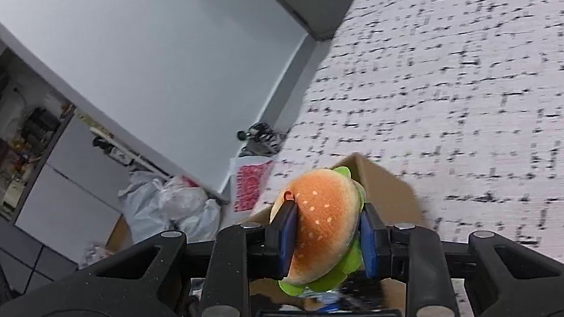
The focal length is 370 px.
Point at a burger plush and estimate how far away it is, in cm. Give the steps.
Location: (328, 197)
Endpoints: (312, 170), (328, 289)
Apparent size = √((328 - 312)² + (289 - 170)²) = 120 px
Actual size ≈ 4.6 cm
Distance from the camera = focal length · actual size / apparent size = 370 · 4.6 / 120 = 14.2 cm
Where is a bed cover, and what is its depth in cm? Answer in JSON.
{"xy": [521, 62], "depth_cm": 32.0}
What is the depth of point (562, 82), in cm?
27.4
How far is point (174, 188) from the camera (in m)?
1.313
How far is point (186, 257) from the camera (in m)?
0.085
